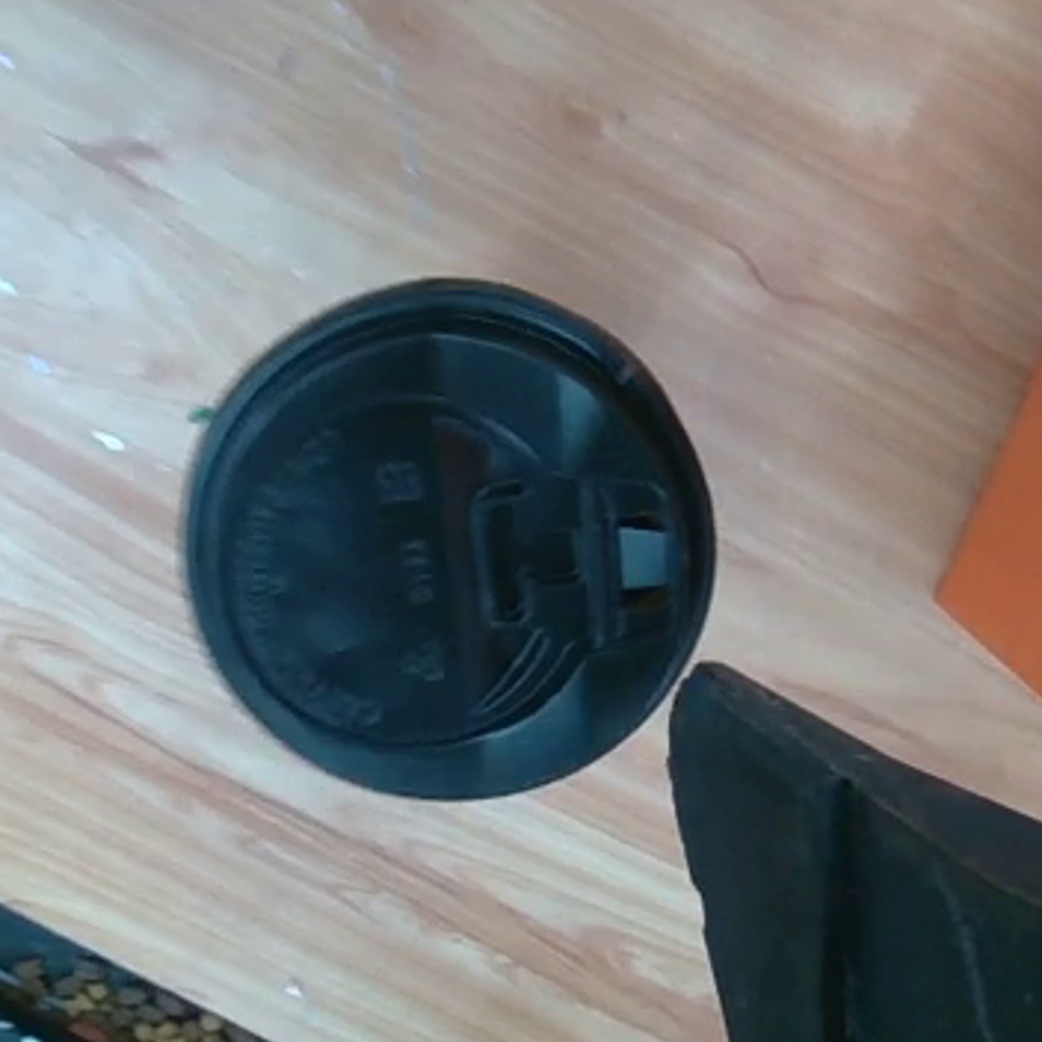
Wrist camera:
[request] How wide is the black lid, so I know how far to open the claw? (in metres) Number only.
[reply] 0.086
